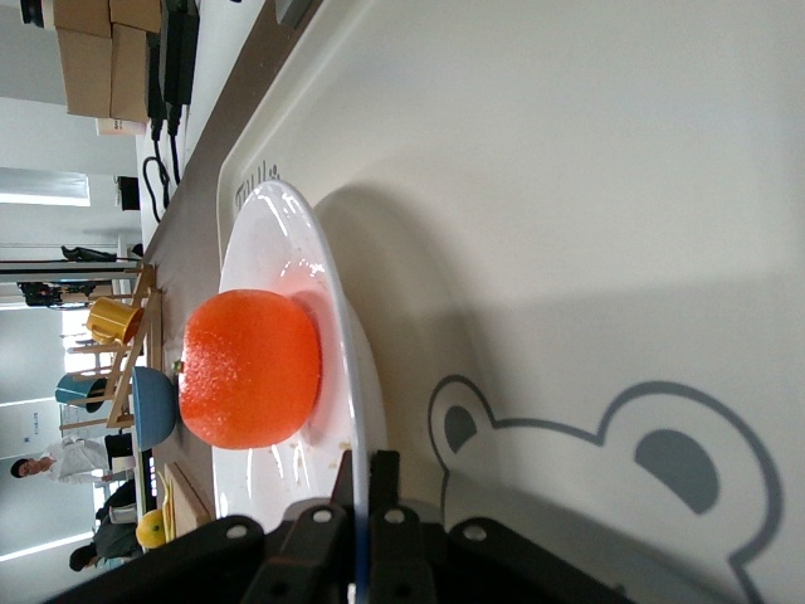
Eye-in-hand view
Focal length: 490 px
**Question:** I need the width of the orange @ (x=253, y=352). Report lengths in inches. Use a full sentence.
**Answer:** Width-wise, the orange @ (x=253, y=352) comes in at 2.2 in.

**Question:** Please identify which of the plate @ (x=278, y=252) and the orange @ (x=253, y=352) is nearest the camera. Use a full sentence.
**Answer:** Of the plate @ (x=278, y=252) and the orange @ (x=253, y=352), the camera is closer to the orange.

